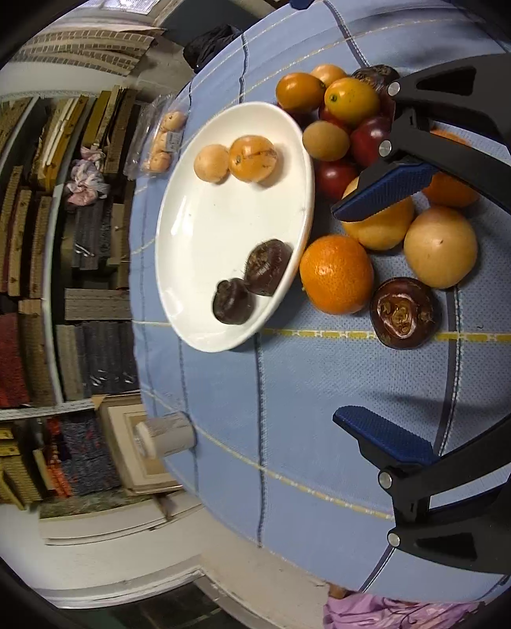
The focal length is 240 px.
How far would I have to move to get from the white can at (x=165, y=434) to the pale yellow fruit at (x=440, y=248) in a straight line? 37.6 centimeters
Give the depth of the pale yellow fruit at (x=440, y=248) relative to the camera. 9.2 centimeters
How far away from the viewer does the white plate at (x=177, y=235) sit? 30.3 centimeters
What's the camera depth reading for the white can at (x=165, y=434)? 29.9 centimeters
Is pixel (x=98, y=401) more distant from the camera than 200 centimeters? No
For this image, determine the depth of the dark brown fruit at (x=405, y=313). 11.5 centimeters
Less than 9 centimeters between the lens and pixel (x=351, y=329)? No
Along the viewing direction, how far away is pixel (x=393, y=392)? 13.9 centimeters
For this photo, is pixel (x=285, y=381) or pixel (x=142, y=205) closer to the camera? Pixel (x=285, y=381)
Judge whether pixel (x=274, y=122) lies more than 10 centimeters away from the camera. Yes
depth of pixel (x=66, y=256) 90.4 centimeters
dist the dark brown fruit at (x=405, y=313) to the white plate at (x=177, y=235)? 29.3 centimeters
